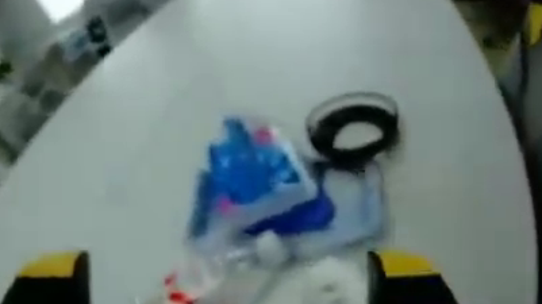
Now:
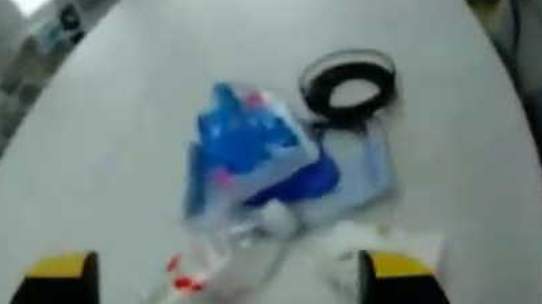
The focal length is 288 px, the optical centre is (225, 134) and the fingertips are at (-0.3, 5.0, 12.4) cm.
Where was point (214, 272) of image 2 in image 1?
[207, 291]
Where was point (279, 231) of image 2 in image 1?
[270, 260]
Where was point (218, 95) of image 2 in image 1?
[229, 128]
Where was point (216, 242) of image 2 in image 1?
[212, 264]
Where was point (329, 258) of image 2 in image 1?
[314, 289]
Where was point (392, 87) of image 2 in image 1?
[395, 130]
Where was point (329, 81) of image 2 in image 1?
[335, 123]
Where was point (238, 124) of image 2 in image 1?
[246, 158]
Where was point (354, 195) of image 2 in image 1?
[345, 233]
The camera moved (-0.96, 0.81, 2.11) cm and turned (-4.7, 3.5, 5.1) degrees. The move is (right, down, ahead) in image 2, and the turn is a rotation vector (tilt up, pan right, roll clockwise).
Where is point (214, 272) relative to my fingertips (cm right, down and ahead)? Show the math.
Same point in image 1: (207, 291)
Lens distortion: large, but it mostly cancels out here
With the camera's turn undone = (207, 291) rotated by (4.7, -3.5, -5.1) degrees = (203, 264)
Disparity in x = 203 - 214 = -11 px
Pixels from centre = 203 - 225 = -22 px
Depth = (focal length · move right - pixels from centre · move ahead) / disparity = (288 · (-0.96) - (-22) · 2.11) / (-11) = (-276.48 - (-46.42)) / (-11) = -230.06 / (-11) = 20.9 cm
Right of the camera ≈ -0.8 cm
Down from the camera ≈ 10.9 cm
Offset = (right, down, depth) - fingertips = (-0.8, 10.9, 20.9) - (-0.3, 5.0, 12.4) = (-0.5, 5.9, 8.5) cm
Between the fingers? no
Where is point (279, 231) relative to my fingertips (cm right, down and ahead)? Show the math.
Same point in image 1: (270, 260)
Lens distortion: too large to triangulate
Depth by eye ≈ 22.8 cm
Right of the camera ≈ 4.5 cm
Down from the camera ≈ 8.1 cm
Offset = (right, down, depth) - fingertips = (4.5, 8.1, 22.8) - (-0.3, 5.0, 12.4) = (4.8, 3.1, 10.4) cm
Between the fingers? no
